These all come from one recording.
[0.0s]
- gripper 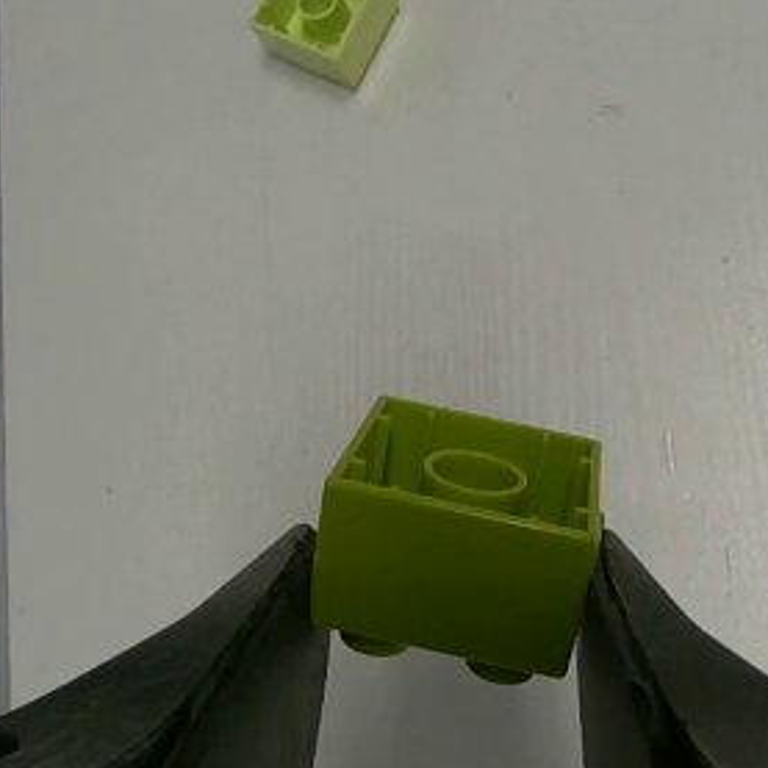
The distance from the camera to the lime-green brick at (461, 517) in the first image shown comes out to 0.121 metres.
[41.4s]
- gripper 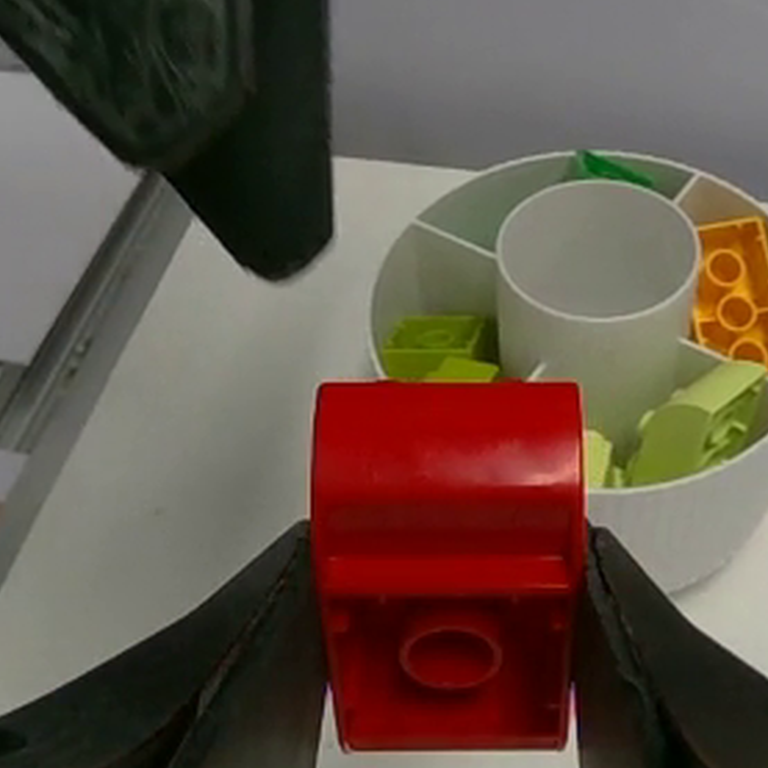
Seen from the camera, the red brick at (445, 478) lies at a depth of 0.124 metres.
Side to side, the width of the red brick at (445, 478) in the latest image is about 0.032 metres.
